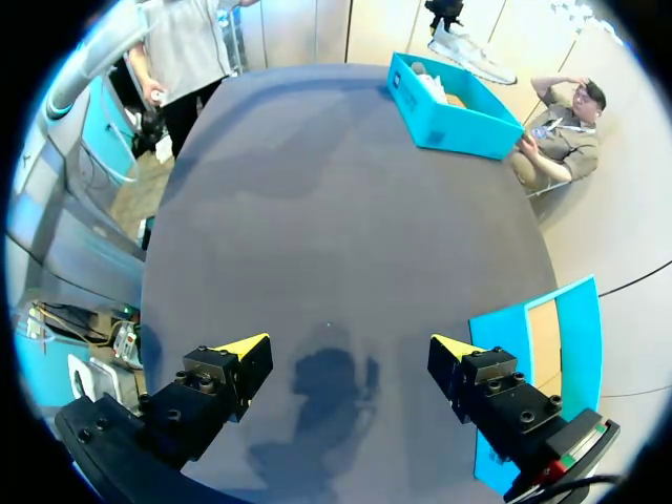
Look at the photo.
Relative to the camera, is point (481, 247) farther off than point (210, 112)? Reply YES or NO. NO
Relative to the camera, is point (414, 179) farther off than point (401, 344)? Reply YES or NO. YES
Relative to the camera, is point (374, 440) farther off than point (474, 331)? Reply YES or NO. NO
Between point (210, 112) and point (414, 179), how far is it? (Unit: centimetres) approx. 67.7 cm
